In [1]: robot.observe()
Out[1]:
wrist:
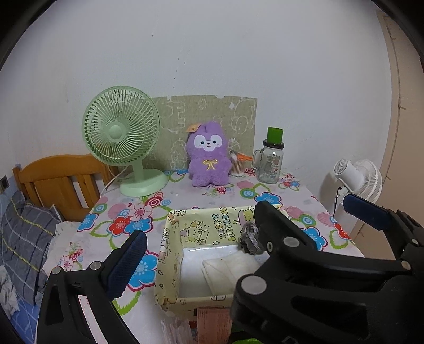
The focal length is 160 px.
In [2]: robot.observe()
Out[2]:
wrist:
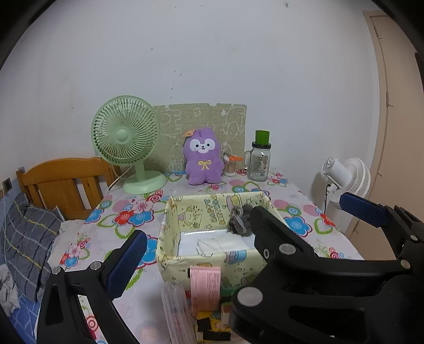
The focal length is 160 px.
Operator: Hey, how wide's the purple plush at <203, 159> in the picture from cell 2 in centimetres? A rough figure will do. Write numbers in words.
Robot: Thirteen centimetres.
